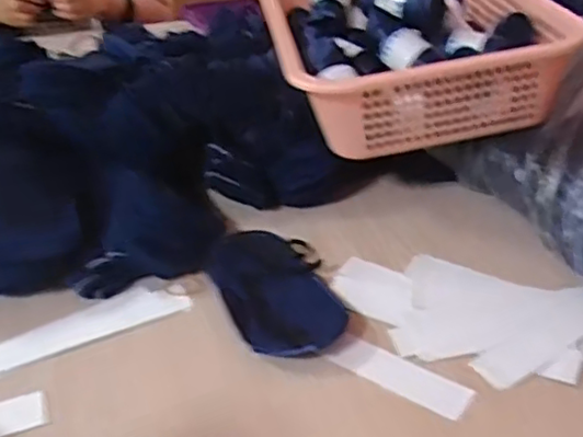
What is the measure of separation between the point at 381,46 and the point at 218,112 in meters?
0.185

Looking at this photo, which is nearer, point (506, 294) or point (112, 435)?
point (112, 435)

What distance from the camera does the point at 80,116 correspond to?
0.726m

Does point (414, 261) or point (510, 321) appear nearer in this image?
point (510, 321)

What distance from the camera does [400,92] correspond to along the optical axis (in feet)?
2.045

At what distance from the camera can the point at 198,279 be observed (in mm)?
632

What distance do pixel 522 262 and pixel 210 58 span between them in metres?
0.449

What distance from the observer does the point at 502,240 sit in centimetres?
65.6

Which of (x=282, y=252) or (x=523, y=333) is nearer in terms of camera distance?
(x=523, y=333)

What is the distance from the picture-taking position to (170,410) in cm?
50.5

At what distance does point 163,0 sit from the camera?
4.841 feet

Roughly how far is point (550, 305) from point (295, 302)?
0.714 feet

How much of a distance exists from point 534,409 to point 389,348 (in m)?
0.122

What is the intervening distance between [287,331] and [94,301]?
181 mm

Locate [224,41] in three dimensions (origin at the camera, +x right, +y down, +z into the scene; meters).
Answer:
(-0.081, -0.217, 0.832)

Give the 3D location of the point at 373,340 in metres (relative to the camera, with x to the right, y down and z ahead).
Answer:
(0.068, 0.100, 0.554)

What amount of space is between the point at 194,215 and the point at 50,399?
0.687ft

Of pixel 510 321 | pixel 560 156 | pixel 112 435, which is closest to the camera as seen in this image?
pixel 112 435

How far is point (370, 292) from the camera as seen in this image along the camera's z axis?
1.956 ft

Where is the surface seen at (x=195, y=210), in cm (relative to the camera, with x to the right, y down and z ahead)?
(-9.1, -0.8, 66.5)

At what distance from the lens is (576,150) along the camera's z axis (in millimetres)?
611

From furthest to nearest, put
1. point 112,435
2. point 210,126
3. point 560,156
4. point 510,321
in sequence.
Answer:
point 210,126
point 560,156
point 510,321
point 112,435

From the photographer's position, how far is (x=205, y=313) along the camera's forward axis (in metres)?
0.586
